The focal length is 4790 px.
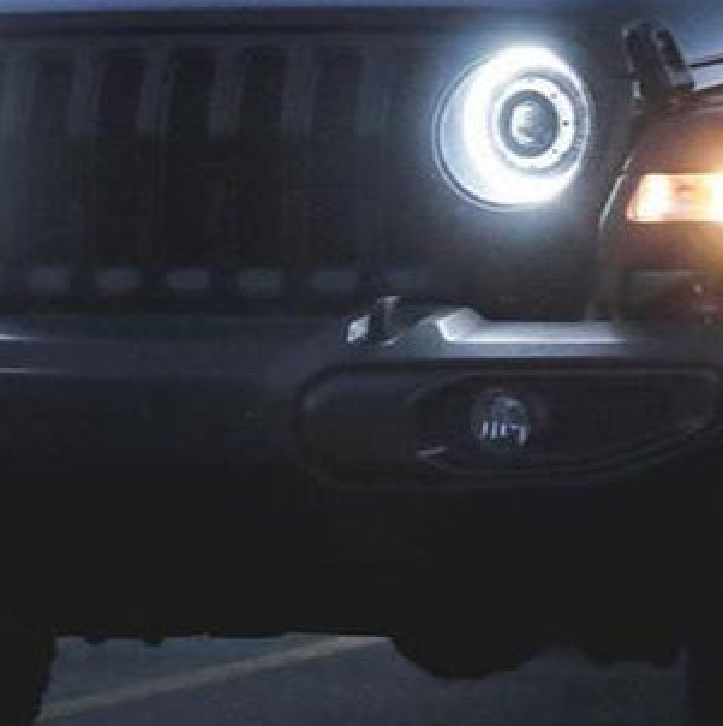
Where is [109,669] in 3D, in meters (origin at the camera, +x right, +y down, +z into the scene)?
(-0.58, 0.70, 10.97)

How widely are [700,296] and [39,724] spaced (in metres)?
3.07

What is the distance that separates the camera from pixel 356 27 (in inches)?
292

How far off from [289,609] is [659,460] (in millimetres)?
779

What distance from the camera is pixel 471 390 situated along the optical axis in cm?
714

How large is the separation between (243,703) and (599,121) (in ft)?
10.7

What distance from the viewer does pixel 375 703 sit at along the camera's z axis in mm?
10313

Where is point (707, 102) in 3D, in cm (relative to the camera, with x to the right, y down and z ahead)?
(54, -40, 741)

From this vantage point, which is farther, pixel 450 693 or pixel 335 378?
pixel 450 693

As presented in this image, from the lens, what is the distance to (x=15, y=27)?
7.70 metres

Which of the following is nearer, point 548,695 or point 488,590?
point 488,590

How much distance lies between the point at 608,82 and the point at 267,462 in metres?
0.78

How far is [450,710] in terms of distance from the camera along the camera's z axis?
10211 millimetres

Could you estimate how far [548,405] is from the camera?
714cm

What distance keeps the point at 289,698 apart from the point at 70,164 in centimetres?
297

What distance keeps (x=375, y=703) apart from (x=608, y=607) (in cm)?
284

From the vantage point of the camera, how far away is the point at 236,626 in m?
7.72

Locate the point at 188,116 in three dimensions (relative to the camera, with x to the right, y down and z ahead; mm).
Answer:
(-272, -388, 7537)

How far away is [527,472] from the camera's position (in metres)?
7.16

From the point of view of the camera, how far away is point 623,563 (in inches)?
292

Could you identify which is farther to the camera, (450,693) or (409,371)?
(450,693)
